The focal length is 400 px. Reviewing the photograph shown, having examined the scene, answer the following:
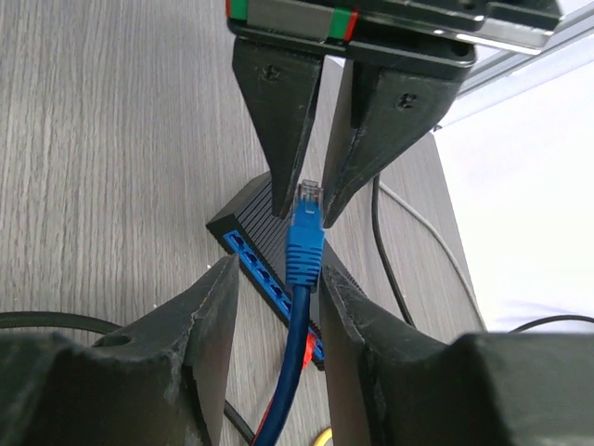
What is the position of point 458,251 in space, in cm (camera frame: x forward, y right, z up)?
(60.6, 24.1, -4.2)

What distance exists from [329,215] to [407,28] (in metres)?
0.076

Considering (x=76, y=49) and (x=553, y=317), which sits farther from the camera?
(x=553, y=317)

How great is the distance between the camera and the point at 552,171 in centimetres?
58.3

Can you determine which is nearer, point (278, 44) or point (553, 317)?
point (278, 44)

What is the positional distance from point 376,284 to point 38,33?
0.333m

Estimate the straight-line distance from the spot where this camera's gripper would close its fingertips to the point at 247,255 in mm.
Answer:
120

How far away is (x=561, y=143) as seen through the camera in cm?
58.1

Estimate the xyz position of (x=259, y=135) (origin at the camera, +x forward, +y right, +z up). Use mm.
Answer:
(124, -12, 27)

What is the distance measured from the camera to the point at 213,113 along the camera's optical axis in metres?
0.300

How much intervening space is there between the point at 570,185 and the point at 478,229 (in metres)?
0.135

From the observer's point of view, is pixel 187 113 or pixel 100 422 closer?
pixel 100 422

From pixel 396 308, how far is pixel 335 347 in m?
0.326

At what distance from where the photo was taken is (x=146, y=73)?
0.861ft

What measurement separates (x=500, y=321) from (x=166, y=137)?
0.548m

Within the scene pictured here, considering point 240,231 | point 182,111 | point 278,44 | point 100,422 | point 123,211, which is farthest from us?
point 182,111

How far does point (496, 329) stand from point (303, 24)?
61.7cm

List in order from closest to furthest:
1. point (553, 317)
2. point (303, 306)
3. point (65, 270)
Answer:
point (303, 306)
point (65, 270)
point (553, 317)

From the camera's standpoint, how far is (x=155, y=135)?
0.253 m

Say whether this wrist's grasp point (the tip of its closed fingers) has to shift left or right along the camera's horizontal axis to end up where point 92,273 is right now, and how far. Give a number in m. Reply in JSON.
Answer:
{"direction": "left", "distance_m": 0.096}

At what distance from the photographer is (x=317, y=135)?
0.405 m

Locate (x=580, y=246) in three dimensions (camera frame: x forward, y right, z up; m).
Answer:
(0.547, 0.382, -0.032)

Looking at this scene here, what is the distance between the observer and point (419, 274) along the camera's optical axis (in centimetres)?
48.3

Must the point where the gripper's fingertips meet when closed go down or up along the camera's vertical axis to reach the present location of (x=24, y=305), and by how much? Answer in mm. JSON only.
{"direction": "down", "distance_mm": 19}

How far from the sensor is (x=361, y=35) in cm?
9.6

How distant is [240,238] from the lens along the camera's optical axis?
0.835 feet

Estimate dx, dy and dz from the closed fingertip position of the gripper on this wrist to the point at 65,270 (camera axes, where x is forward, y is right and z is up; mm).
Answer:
(40, -104, -6)
